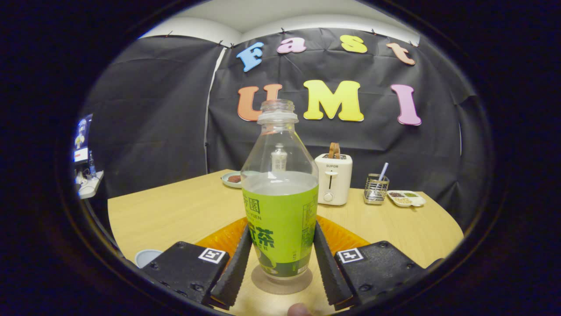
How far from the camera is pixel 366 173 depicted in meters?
0.619

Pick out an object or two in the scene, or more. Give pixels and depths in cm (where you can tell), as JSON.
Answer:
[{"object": "uncapped clear bottle", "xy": [280, 206]}, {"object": "orange mat", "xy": [346, 239], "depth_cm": 8.5}, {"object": "white toaster", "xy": [334, 180], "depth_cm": 40.8}, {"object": "pale cup", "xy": [147, 256]}, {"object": "white divided dish", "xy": [406, 198]}, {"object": "wooden table", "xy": [175, 210], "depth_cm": 32.7}]

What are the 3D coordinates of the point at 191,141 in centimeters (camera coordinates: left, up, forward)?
(72.6, 17.6, 91.6)

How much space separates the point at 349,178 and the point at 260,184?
1.285 ft

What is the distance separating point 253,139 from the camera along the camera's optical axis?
847 mm

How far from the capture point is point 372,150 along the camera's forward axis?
0.595 m

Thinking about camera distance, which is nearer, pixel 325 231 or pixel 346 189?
pixel 325 231

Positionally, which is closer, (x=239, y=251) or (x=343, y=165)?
(x=239, y=251)

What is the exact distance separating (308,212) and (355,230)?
0.945 feet

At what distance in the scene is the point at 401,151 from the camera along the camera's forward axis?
51.9 centimetres

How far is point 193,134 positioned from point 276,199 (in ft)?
3.711

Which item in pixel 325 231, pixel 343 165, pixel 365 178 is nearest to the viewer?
pixel 325 231

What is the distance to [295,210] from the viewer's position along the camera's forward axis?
3.63 inches

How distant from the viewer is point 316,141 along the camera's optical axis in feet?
2.321

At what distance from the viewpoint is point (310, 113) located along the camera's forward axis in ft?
2.313

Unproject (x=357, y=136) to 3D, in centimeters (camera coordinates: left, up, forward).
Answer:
(-36.1, 13.6, 62.1)

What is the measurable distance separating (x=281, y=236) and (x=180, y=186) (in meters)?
0.644

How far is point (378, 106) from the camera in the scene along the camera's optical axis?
55.0 centimetres
